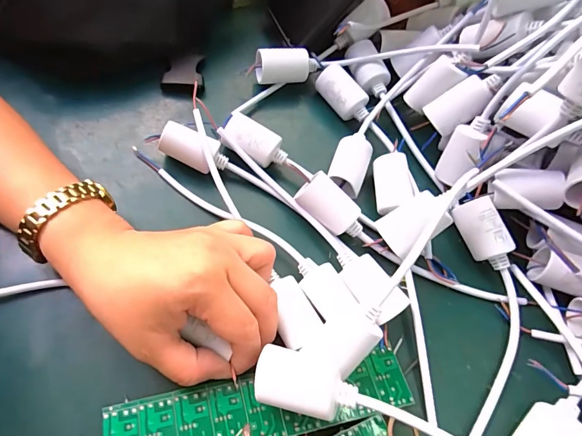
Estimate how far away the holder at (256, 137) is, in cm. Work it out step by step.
Edge pixels: (228, 119), (276, 156)
True span ~ 4.9 cm
Apparent span = sqrt((276 - 228)**2 + (156 - 119)**2) = 61 px
Focal length ~ 380 px
Distance = focal length * true span / apparent span = 380 * 4.9 / 61 = 30.5 cm
